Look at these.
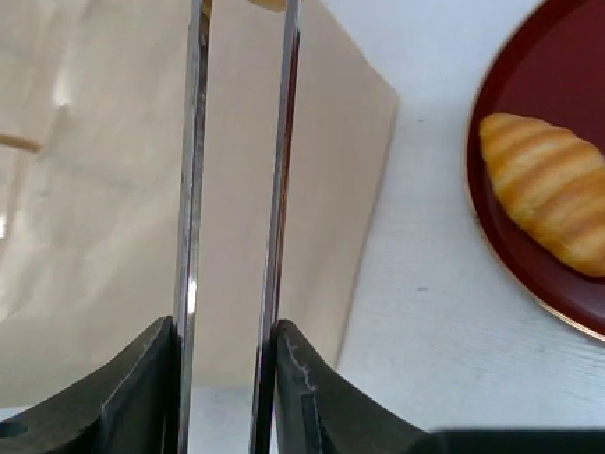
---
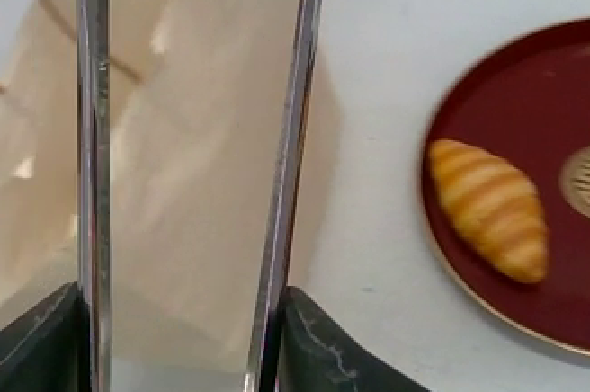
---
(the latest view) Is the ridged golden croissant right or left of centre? right
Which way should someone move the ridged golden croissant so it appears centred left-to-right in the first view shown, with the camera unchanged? left
